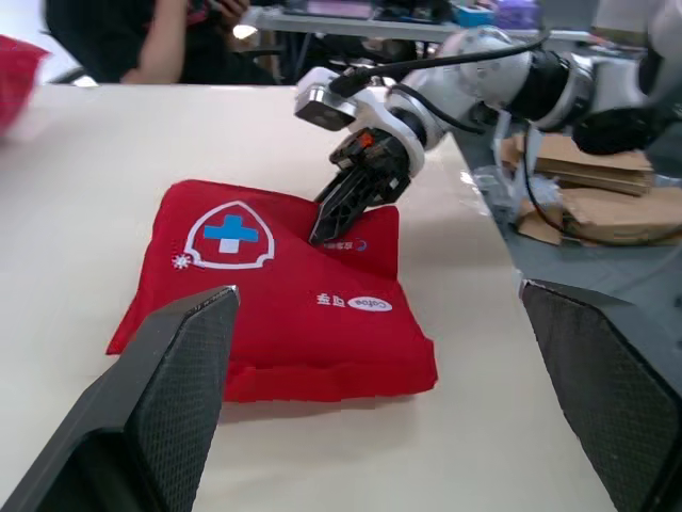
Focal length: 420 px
**Please report the distance between the lens and the point at (350, 101).**
approx. 0.316 m

**What's the distance from my viewpoint to the point at (494, 228)?**
approx. 0.391 m

**Find the depth of the person @ (161, 32).**
approx. 0.865 m

**Give me the depth of the point at (540, 331).**
approx. 0.095 m

**Is the point at (419, 244) or is the point at (207, 257) the farther one from the camera?**
the point at (419, 244)

**Which is closer to the camera if you compare the point at (160, 357) and the point at (427, 376)?**
the point at (160, 357)

